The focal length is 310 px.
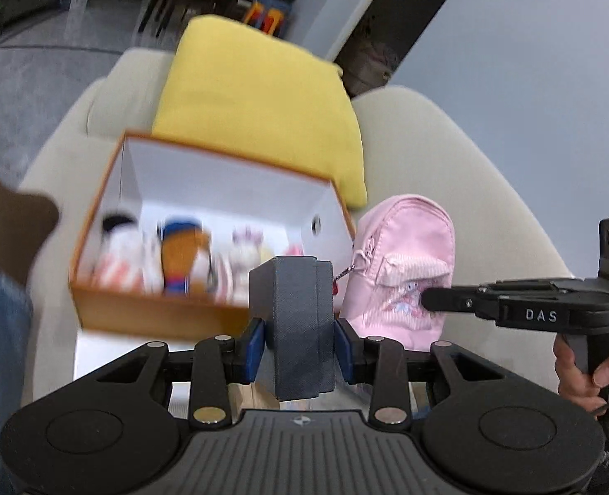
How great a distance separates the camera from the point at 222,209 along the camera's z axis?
1.391ft

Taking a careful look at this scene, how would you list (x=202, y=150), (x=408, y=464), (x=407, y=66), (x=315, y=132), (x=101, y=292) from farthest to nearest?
(x=407, y=66), (x=315, y=132), (x=202, y=150), (x=101, y=292), (x=408, y=464)

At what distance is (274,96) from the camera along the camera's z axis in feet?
1.70

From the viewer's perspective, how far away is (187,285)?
0.933ft

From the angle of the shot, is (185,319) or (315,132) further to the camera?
(315,132)

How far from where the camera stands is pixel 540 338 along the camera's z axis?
1.051 ft

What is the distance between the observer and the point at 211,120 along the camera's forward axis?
0.46 m

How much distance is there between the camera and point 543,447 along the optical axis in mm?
38

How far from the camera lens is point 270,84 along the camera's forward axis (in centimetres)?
51.0

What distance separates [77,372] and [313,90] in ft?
1.93

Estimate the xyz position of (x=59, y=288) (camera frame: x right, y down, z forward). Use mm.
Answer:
(-266, 42, 257)

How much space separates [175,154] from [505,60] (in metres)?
0.80

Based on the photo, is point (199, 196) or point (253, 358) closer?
point (253, 358)

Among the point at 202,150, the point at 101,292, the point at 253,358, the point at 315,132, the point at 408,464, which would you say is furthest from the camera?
the point at 315,132

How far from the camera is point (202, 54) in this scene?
447 millimetres

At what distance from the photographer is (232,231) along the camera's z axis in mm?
420

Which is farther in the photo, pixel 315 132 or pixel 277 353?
pixel 315 132

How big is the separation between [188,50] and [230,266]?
40.8cm

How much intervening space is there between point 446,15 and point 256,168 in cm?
90.8

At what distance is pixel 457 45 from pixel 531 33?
254 mm

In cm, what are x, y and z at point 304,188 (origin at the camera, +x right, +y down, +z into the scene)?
(-0.1, -8.1, 42.3)

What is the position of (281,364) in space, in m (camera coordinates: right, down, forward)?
(-0.010, 0.050, 0.125)

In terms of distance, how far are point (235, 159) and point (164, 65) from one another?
1.332ft
